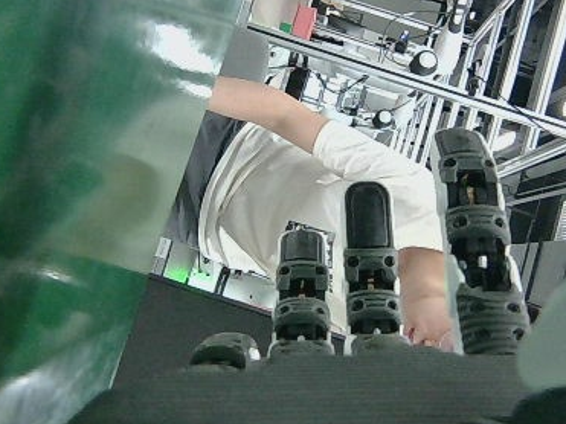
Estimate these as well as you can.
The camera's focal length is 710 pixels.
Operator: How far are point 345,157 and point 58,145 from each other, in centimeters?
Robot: 118.8 centimeters
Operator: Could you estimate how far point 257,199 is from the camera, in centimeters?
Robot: 138.4 centimeters
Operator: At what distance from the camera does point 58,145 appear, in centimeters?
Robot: 11.8 centimeters
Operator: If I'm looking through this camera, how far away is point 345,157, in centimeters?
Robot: 129.3 centimeters
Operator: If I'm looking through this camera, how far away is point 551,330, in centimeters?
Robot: 9.1 centimeters
